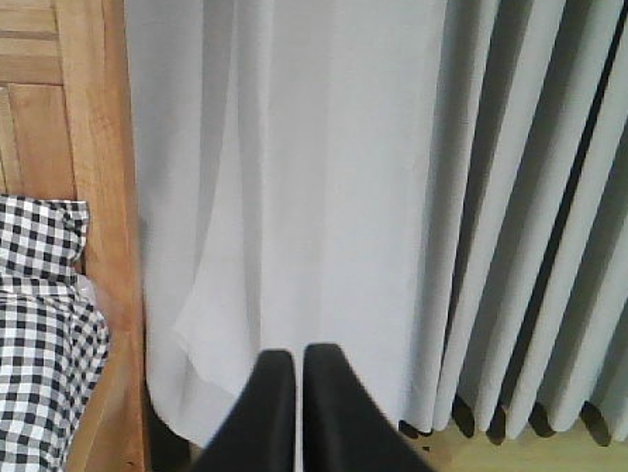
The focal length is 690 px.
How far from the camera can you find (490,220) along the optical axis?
3.688 feet

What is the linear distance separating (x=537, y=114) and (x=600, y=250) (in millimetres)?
278

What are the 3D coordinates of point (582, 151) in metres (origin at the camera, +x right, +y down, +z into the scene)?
(0.410, -0.129, 1.083)

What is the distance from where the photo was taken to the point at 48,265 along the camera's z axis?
0.845 meters

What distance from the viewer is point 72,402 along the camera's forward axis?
2.469 feet

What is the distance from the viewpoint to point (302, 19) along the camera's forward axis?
2.818 ft

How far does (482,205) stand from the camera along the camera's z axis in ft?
3.627

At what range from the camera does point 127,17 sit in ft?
2.861

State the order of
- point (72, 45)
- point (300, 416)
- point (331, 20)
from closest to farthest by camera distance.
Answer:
point (300, 416)
point (72, 45)
point (331, 20)

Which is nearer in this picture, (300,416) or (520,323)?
(300,416)

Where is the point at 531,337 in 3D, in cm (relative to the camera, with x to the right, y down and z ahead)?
(38.1, 17.8, 124.7)

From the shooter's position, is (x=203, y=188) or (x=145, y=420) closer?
(x=203, y=188)

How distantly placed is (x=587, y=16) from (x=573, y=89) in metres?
0.103

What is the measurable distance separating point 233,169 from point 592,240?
0.644 metres

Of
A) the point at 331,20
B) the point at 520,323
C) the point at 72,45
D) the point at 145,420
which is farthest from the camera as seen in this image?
the point at 520,323

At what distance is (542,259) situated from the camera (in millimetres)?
1194

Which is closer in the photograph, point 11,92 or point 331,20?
point 11,92

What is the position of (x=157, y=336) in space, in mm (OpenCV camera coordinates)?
(-246, 157, 1093)

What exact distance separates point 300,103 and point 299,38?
8.3 cm

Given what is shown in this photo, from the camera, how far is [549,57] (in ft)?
3.304

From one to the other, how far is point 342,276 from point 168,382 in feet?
1.123

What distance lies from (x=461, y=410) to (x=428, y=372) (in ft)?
0.908

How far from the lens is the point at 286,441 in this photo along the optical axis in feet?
0.292
